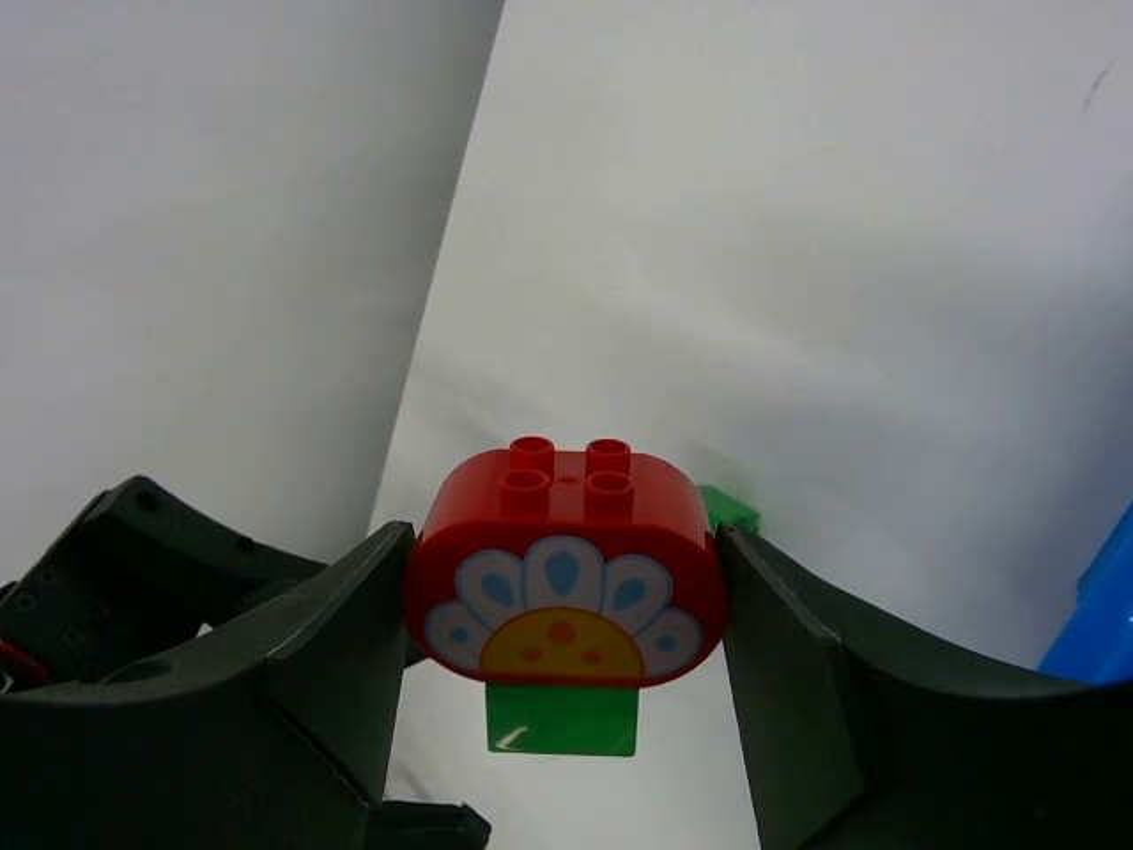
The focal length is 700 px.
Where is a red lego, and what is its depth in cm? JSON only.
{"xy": [563, 567], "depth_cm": 12.6}
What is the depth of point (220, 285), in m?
0.492
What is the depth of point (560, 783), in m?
0.388
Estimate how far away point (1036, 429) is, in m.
0.240
